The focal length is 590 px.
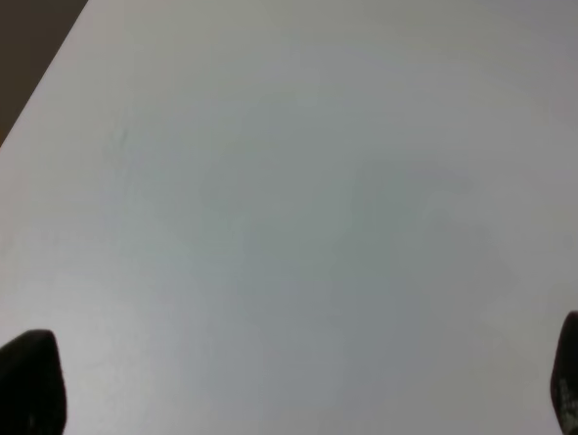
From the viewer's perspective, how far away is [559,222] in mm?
439

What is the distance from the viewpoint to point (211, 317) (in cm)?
37.9

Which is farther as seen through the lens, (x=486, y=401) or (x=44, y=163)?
(x=44, y=163)

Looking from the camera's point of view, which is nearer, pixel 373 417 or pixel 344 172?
pixel 373 417

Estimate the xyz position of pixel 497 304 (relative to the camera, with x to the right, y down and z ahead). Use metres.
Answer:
(0.138, 0.057, 0.400)

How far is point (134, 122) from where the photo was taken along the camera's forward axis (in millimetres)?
459

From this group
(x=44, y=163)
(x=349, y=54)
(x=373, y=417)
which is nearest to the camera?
(x=373, y=417)

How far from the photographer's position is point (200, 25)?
52.2cm

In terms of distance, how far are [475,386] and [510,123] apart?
223 millimetres

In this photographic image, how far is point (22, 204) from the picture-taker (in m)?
0.414

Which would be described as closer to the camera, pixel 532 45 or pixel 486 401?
pixel 486 401

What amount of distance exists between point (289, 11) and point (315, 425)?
36.2 centimetres

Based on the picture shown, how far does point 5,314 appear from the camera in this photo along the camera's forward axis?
14.62 inches

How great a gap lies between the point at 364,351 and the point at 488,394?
0.256 ft

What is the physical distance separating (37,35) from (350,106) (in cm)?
86.5

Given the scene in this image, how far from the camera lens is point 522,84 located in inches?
20.13

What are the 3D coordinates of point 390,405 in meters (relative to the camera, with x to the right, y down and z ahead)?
(0.061, 0.112, 0.359)

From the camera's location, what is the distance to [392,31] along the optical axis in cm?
53.4

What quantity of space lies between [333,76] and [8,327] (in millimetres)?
309

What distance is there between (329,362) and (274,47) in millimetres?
279

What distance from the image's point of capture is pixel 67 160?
0.436 meters

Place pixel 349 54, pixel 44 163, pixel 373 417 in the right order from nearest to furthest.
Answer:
pixel 373 417 < pixel 44 163 < pixel 349 54

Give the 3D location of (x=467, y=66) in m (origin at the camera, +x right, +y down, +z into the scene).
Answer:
(0.154, -0.130, 0.518)
